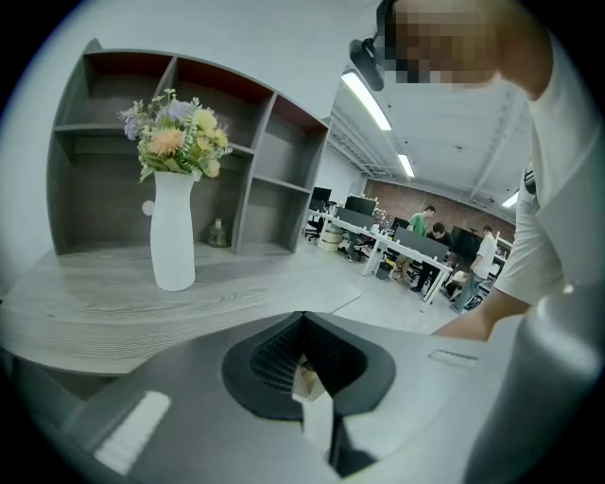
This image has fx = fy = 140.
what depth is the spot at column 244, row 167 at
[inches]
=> 17.0 inches
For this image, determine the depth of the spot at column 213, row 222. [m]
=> 0.481 meters
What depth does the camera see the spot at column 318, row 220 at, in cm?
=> 403.8 centimeters
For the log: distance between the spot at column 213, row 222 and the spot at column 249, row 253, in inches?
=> 7.1 inches
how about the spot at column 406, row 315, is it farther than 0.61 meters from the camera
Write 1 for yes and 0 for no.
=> 1
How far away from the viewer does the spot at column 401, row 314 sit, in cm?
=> 151.5 centimeters
